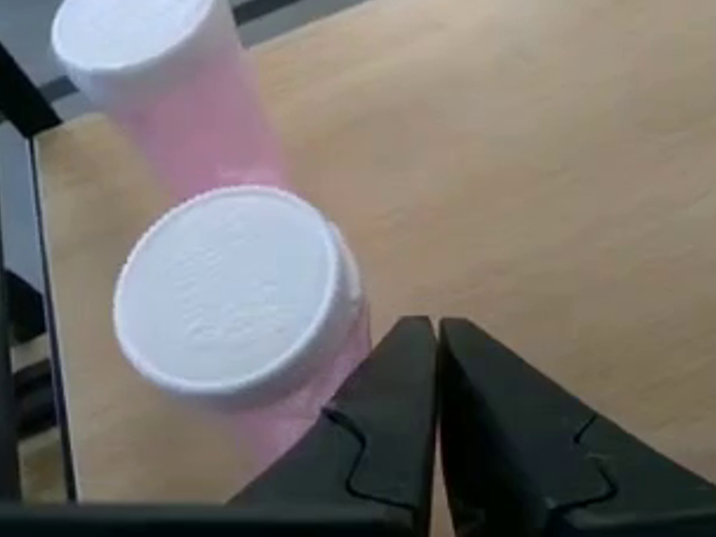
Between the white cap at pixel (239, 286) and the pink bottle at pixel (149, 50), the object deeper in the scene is the pink bottle.
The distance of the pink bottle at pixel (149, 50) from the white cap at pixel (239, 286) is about 0.04 m.
